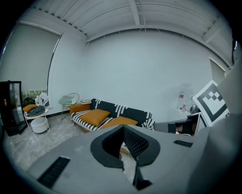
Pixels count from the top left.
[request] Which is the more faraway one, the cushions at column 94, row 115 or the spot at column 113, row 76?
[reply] spot at column 113, row 76
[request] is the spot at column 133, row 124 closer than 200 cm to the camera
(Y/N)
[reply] Y
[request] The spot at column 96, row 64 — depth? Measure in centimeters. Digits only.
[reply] 146.5
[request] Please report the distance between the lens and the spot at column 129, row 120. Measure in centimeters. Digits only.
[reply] 98.1
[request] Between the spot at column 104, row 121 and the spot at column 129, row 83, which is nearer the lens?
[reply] spot at column 104, row 121
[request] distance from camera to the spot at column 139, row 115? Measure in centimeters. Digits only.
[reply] 107.0
